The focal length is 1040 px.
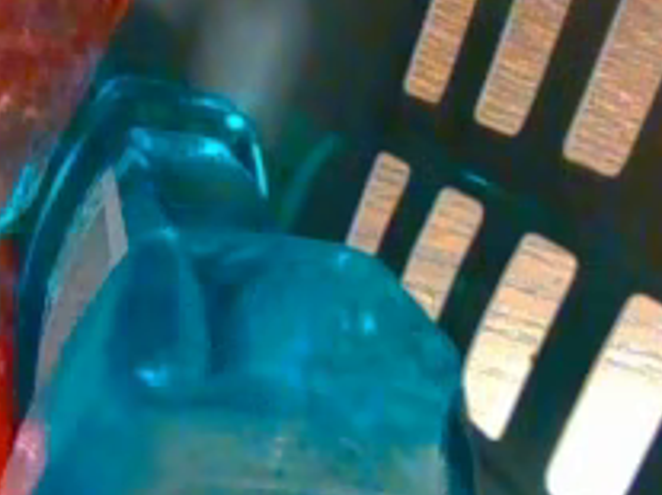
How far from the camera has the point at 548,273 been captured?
0.141 metres

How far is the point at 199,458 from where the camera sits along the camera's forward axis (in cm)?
7.8

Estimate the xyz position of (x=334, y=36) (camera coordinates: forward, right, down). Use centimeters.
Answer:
(19.2, 0.0, -3.7)

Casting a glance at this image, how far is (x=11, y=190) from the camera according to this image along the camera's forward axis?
15.5cm

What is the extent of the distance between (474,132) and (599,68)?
2.7cm

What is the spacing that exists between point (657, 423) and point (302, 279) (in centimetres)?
5.0

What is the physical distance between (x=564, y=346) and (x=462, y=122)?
0.048 metres

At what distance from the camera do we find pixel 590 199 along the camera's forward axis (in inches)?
5.42

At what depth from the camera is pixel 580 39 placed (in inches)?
5.80

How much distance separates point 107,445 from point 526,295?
79 millimetres

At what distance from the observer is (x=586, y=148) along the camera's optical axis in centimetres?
14.1

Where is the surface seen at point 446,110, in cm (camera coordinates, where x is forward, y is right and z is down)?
(17.4, 1.8, -2.2)

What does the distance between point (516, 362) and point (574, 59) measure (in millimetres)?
41

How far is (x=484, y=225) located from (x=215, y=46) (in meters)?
0.064

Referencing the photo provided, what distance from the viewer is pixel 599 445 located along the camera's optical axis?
0.125m

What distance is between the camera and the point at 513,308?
0.147m

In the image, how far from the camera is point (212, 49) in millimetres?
191

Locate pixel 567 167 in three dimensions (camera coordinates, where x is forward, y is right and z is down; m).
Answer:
(0.143, 0.030, -0.010)
